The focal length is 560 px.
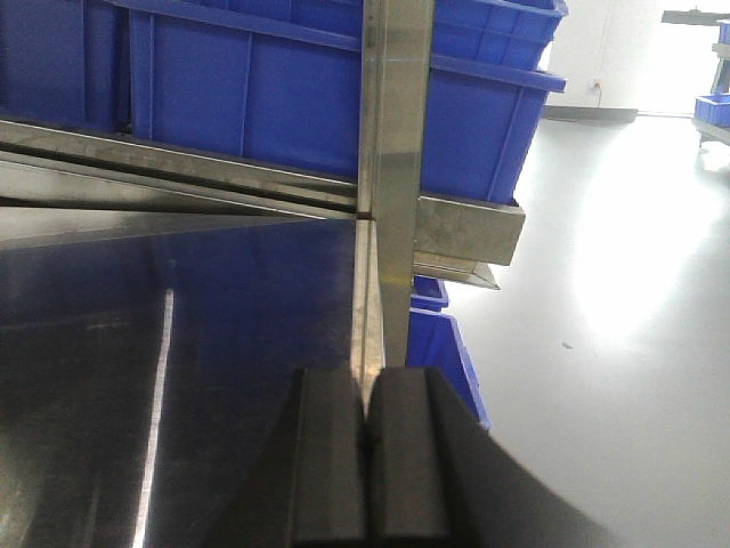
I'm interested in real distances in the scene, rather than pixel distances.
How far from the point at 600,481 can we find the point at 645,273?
1.32 metres

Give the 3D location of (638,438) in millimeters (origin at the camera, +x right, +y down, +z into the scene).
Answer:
(701, 472, 1458)

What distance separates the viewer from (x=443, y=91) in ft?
2.00

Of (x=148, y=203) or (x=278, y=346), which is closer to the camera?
(x=278, y=346)

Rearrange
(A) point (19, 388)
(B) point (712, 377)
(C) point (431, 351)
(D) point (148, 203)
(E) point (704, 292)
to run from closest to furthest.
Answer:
(A) point (19, 388) → (D) point (148, 203) → (C) point (431, 351) → (B) point (712, 377) → (E) point (704, 292)

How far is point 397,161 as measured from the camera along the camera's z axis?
58.7 cm

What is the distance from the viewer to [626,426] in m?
1.51

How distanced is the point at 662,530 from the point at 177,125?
1.20m

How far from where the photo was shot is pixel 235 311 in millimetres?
417

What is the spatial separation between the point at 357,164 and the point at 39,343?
379mm

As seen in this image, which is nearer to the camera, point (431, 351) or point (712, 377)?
point (431, 351)

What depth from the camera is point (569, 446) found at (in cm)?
141.3

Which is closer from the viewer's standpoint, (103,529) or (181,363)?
(103,529)

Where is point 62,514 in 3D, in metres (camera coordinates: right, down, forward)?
(-0.132, 0.113, 0.248)

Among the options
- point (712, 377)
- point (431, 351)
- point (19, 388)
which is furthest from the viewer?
point (712, 377)

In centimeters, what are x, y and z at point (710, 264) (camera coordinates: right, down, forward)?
(155.1, 4.1, 255.4)

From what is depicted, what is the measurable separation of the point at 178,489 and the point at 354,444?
209 millimetres

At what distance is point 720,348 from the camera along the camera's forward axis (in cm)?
186.7

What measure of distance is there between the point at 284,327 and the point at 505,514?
1.112ft

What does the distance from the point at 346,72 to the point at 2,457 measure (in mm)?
469

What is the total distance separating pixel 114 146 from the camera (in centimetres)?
62.0

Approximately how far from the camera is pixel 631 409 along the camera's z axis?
157.5 centimetres

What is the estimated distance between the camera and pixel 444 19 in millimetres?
577
